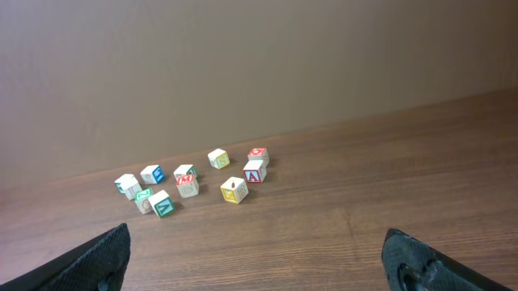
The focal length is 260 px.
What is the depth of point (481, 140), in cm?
42.2
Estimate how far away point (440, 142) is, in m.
0.45
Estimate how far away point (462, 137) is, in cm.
44.4
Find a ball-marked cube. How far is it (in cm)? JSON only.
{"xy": [254, 170], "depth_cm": 45.7}
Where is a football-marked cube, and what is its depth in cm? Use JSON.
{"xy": [163, 205], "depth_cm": 44.2}
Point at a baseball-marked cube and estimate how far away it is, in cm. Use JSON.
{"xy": [151, 174], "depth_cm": 54.7}
